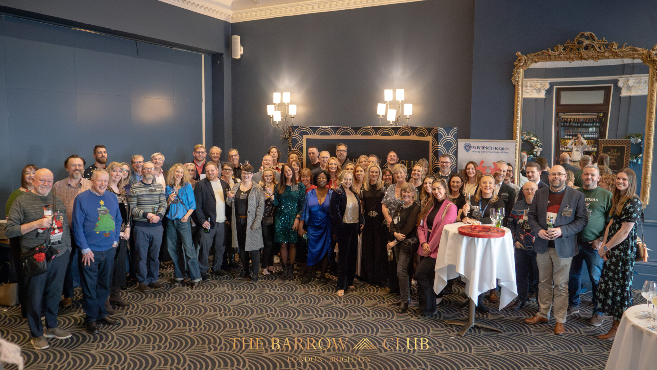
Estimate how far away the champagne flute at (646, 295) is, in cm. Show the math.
Edge pixels: (652, 281), (648, 312)
Physical size ≈ 18.1 cm
Size in the image = √((652 - 648)² + (312 - 281)²) = 31 px
Focal length ≈ 440 px
Depth = focal length · physical size / size in the image = 440 · 18.1 / 31 = 256.9 cm
